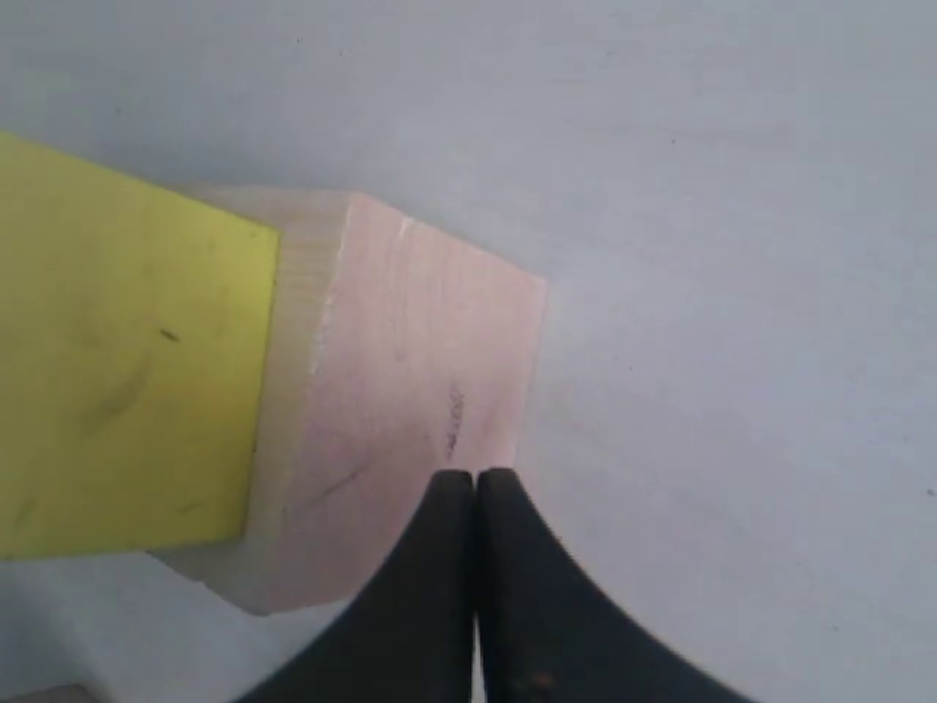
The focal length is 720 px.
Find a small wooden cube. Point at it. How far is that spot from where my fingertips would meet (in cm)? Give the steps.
Where the fingertips would meet: at (475, 526), depth ≈ 12.0 cm
Small wooden cube: at (404, 328), depth ≈ 15.4 cm
Ahead = object depth − fingertip depth = 15.4 − 12.0 = 3.4 cm
Right of the fingertips ≈ -1.5 cm
Down from the fingertips ≈ -3.3 cm
Distance = √(ahead² + right² + down²) = √(3.4² + (-1.5)² + (-3.3)²) = 5.0 cm
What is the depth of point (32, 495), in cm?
10.5
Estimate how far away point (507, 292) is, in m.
0.18
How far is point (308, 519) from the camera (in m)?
0.14
